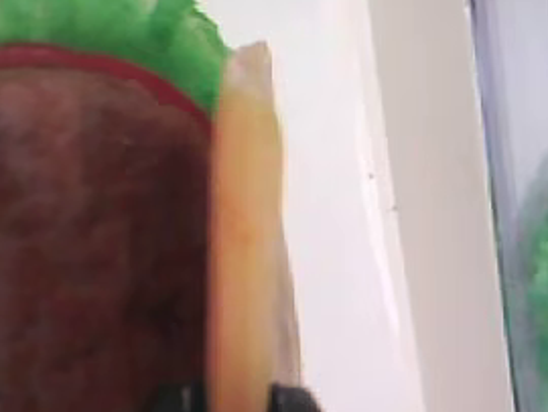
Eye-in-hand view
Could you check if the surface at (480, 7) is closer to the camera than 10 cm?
No
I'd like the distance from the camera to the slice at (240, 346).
9.7 cm
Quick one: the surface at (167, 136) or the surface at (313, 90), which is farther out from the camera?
The surface at (313, 90)
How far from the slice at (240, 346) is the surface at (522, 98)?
17.5 cm
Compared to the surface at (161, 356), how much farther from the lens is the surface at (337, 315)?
7.5 cm
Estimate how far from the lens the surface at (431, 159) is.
24.0 cm
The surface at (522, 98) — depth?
25.4 cm
